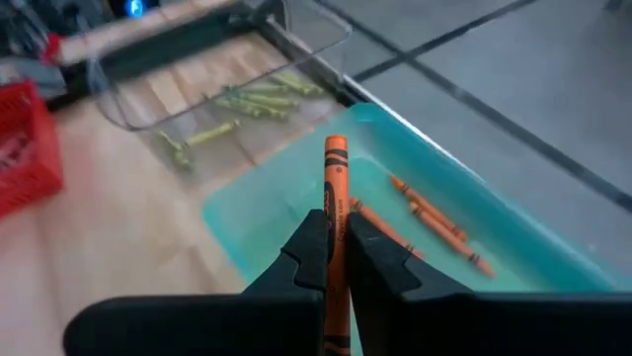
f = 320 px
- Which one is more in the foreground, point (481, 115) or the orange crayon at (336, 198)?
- The orange crayon at (336, 198).
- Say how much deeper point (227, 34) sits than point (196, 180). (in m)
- 0.162 metres.
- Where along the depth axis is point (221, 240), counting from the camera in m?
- 0.252 metres.
